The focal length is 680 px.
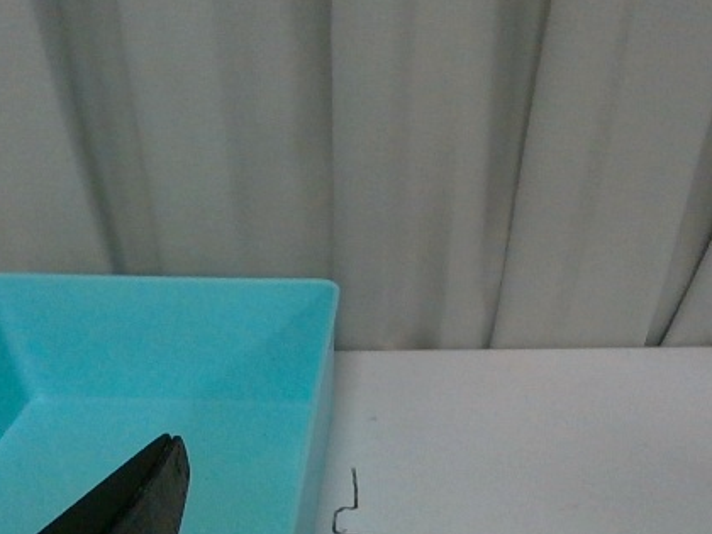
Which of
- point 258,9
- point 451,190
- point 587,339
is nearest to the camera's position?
point 258,9

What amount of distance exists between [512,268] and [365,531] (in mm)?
221

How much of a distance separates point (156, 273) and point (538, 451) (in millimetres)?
307

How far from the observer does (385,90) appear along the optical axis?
43.0 centimetres

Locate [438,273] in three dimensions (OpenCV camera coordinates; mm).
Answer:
(63, 5, 513)

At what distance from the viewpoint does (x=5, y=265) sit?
1.659 feet

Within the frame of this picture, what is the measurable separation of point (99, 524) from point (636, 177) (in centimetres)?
44.9

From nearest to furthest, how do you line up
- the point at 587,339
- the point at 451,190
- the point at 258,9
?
the point at 258,9, the point at 451,190, the point at 587,339

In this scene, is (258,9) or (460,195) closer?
(258,9)

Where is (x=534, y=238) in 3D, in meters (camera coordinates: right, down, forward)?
(0.130, -0.021, 0.487)

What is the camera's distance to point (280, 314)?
0.455 metres

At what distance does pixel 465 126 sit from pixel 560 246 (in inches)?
4.69

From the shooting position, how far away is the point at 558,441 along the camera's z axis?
46.0 centimetres

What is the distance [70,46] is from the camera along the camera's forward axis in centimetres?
43.0

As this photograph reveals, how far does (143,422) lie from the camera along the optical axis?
0.475 meters

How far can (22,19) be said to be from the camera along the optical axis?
1.327ft

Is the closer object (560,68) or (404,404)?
(560,68)

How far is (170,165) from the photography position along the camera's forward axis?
46.4 centimetres

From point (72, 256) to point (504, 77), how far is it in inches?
12.69

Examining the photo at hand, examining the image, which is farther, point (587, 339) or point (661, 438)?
point (587, 339)

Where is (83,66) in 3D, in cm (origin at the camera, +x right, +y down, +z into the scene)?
(-17.2, -12.6, 44.0)

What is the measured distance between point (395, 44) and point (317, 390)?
0.212m

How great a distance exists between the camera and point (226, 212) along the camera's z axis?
1.585ft
